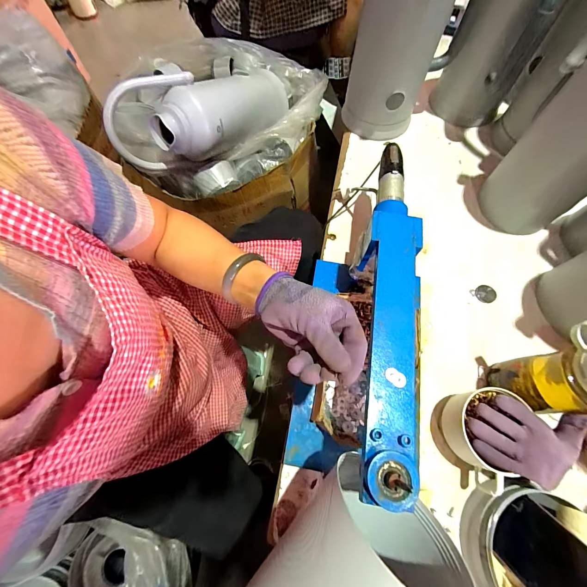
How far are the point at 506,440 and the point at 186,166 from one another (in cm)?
84.3

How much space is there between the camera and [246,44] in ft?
3.178

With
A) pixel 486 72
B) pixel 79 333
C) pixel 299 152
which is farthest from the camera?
pixel 299 152

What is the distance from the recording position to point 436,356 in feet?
1.686

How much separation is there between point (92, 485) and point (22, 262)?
23.4 cm

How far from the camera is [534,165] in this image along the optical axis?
0.517 meters

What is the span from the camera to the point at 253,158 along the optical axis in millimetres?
822

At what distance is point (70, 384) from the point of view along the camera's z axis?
24.7 centimetres

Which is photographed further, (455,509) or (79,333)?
(455,509)

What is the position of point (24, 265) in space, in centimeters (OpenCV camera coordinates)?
(-19.1, -2.0, 20.9)

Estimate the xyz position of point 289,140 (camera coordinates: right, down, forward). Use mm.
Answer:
(-12, -433, 831)

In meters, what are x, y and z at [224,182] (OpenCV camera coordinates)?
(-0.180, -0.291, 0.768)

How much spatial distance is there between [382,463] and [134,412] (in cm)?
25.2

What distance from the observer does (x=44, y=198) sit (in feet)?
0.745

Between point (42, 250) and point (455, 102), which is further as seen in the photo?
point (455, 102)

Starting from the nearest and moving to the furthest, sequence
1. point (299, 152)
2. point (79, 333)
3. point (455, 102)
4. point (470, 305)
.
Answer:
point (79, 333) < point (470, 305) < point (455, 102) < point (299, 152)

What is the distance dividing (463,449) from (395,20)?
74.2 centimetres

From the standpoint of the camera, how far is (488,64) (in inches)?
23.53

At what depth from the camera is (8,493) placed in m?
0.203

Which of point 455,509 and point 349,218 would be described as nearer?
point 455,509

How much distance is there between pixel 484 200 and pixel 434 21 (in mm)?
344

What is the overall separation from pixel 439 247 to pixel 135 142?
2.580ft

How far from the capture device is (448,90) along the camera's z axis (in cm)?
68.5
